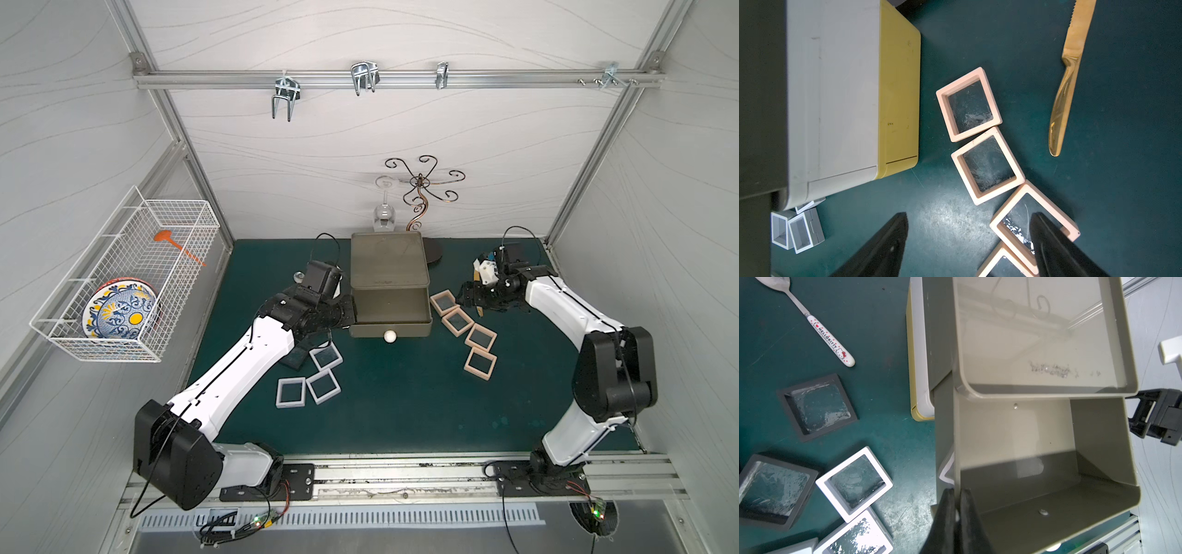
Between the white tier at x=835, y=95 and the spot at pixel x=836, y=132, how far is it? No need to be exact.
About 3 centimetres, straight-line.
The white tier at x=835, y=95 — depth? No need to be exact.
I'd say 13 centimetres.
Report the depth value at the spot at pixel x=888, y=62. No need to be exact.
Looks like 18 centimetres.
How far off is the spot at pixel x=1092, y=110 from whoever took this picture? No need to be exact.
The camera is 17 centimetres from the spot at pixel x=1092, y=110.
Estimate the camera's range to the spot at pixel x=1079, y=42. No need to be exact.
Its depth is about 17 centimetres.
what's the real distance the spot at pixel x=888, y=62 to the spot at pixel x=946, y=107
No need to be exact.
Roughly 8 centimetres in a straight line.
